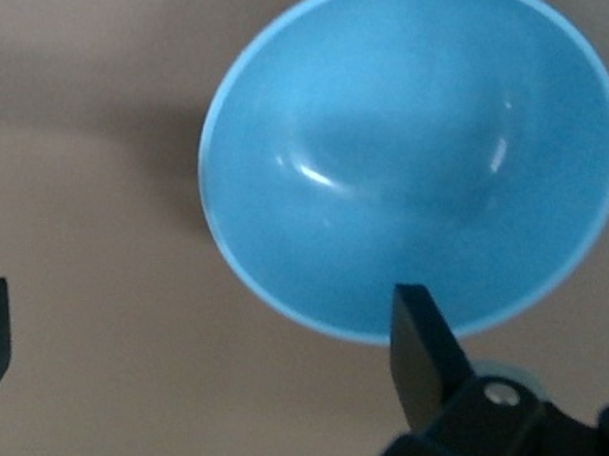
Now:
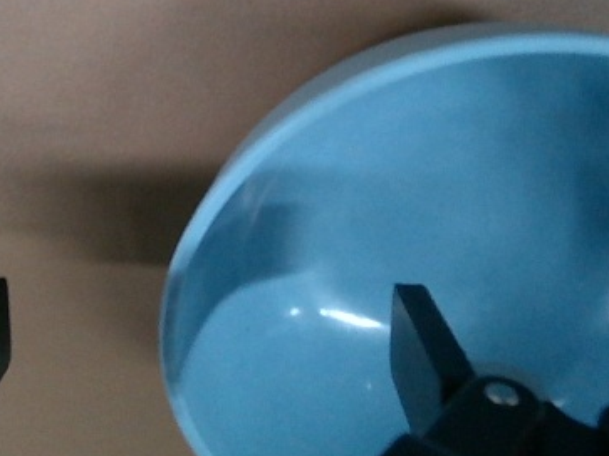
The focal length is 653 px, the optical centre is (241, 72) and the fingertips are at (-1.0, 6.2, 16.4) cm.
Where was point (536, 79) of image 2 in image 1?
out of view
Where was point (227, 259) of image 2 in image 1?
[235, 128]
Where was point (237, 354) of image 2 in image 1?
[246, 200]
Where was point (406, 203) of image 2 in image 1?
[350, 89]
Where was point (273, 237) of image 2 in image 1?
[263, 117]
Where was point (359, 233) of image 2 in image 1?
[317, 109]
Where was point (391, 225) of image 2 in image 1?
[341, 105]
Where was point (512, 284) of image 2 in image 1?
[427, 151]
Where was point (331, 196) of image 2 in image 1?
[298, 82]
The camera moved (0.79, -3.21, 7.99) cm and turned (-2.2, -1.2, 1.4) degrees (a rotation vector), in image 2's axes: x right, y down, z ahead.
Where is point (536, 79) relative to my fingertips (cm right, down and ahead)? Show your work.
In image 1: out of view, so can't triangulate
Depth by eye ≈ 15.1 cm
Right of the camera = (x - centre x) · depth / focal length = (536 - 241) · 15.1 / 653 = 6.8 cm
Down from the camera = (y - centre y) · depth / focal length = (79 - 72) · 15.1 / 653 = 0.2 cm
From the fingertips = (right, down, depth) - fingertips = (6.8, 0.2, 15.1) - (-1.0, 6.2, 16.4) = (7.8, -6.0, -1.3) cm
Is that point where the fingertips would close? no
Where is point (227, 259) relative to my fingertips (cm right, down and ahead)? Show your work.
In image 1: (235, 128)
Lens distortion: small
With the camera's turn undone = (235, 128) rotated by (2.2, 1.2, -1.4) degrees = (250, 103)
Shift in y = 103 - 259 = -156 px
Pixels from centre = 103 - 72 = 31 px
Depth = (focal length · move down - pixels from centre · move ahead) / shift = (653 · (-3.21) - 31 · 7.99) / (-156) = (-2096.13 - 247.69) / (-156) = -2343.82 / (-156) = 15.0 cm
Right of the camera = (x - centre x) · depth / focal length = (227 - 241) · 15.0 / 653 = -0.3 cm
Down from the camera = (y - centre y) · depth / focal length = (259 - 72) · 15.0 / 653 = 4.3 cm
From the fingertips = (right, down, depth) - fingertips = (-0.3, 4.3, 15.0) - (-1.0, 6.2, 16.4) = (0.7, -1.9, -1.4) cm
Is that point where the fingertips would close? no
